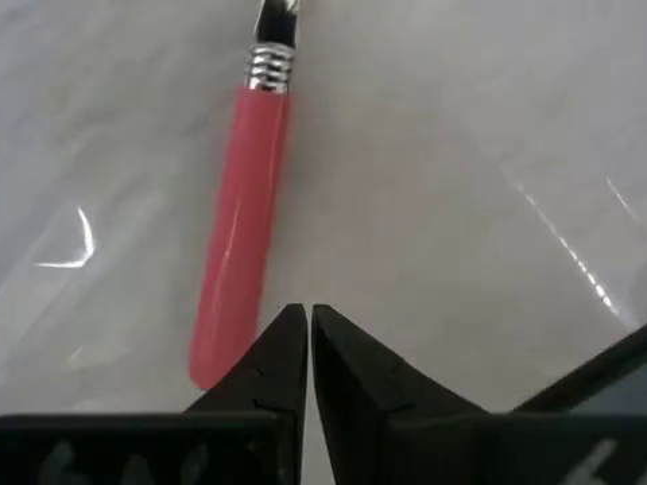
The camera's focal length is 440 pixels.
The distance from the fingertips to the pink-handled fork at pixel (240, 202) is 3.7 centimetres.
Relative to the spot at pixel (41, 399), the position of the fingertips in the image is higher.
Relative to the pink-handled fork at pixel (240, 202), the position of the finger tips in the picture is lower.
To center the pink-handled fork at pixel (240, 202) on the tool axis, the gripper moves 1.8 centimetres to the left and 2.6 centimetres up.
